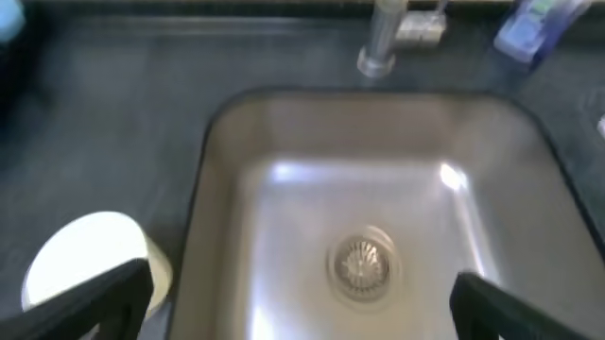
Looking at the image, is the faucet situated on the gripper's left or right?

right

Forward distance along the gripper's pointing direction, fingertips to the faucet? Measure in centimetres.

35.3

